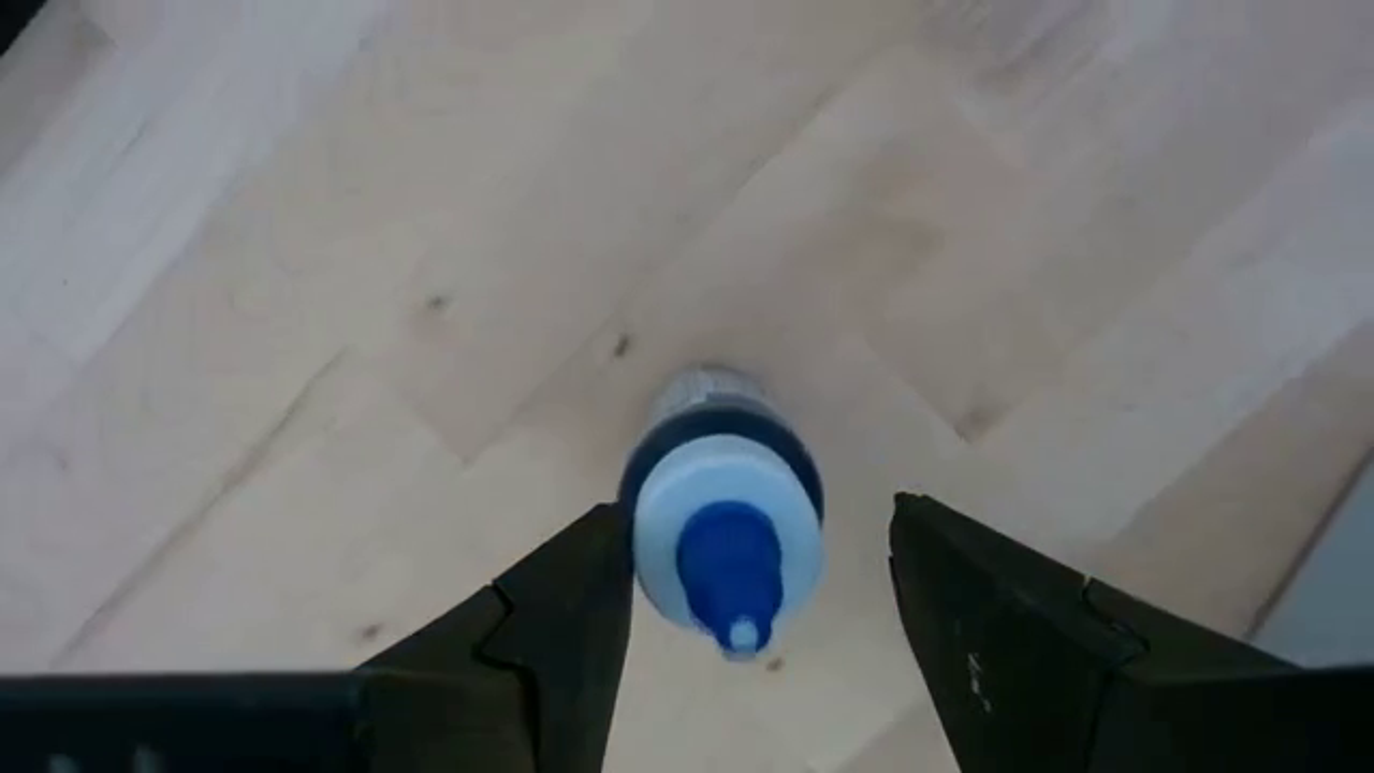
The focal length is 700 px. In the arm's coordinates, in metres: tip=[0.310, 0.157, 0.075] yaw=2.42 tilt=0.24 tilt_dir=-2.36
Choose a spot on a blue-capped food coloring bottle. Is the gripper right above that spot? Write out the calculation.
Blue-capped food coloring bottle: at (722, 516)
Going straight down, the gripper lands at: (757, 514)
Error right in the image ≈ -0.006 m
Error up in the image ≈ 0.002 m
Image right, in the arm's axes = (cos(yaw), sin(yaw)) = (cos(2.42), sin(2.42)) = (-0.751, 0.661)
Image up, in the arm's axes = (-sin(yaw), cos(yaw)) = (-0.661, -0.751)
Move = error right × image right + error up × image up = -0.006 × (-0.751, 0.661) + 0.002 × (-0.661, -0.751) = (0.003, -0.005) m
Target = tip + move = (0.310, 0.157) + (0.003, -0.005) = (0.313, 0.152) m
Length of the move = √(0.003² + (-0.005)²) = 0.006 m
Lined up (within 0.02 m)? 0.006 < 0.02, so yes
